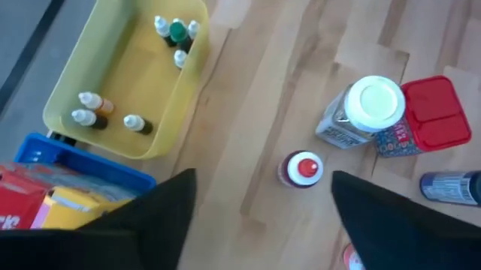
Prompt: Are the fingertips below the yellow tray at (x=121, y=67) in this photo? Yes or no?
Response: Yes

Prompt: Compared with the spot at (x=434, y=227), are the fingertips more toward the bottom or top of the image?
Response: Top

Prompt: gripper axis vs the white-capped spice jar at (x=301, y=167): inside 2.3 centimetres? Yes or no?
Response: No

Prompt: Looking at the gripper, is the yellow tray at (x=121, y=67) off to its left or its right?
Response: Left

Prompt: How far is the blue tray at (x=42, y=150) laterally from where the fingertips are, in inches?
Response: 9 inches to the left

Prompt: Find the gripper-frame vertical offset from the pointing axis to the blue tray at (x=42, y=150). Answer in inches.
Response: 2 inches down

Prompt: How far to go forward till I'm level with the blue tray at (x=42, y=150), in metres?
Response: About 0.15 metres

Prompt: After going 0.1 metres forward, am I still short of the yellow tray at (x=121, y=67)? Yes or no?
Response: Yes

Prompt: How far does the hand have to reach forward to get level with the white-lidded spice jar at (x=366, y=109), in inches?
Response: About 4 inches

